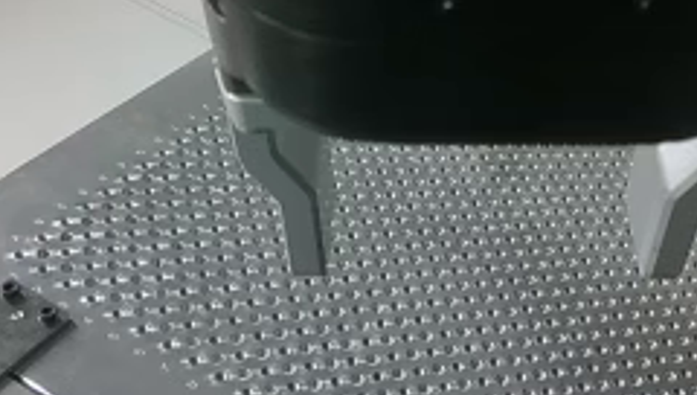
(1) quick check: the spot at pixel (76, 68) or the spot at pixel (42, 280) closer to cam?
Solution: The spot at pixel (42, 280)
(2) Which is farther away in this picture, the spot at pixel (573, 152) or the spot at pixel (678, 341)?
Solution: The spot at pixel (573, 152)
(3) distance from camera to the spot at pixel (503, 300)?
Solution: Approx. 641mm
(4) what is distance of the spot at pixel (608, 323) to the camera
Solution: Approx. 642mm
(5) Distance, the spot at pixel (448, 355) to the spot at pixel (42, 280)?
Solution: Approx. 269mm
(6) How much distance separates the camera from the spot at pixel (448, 355)?
Solution: Approx. 596mm
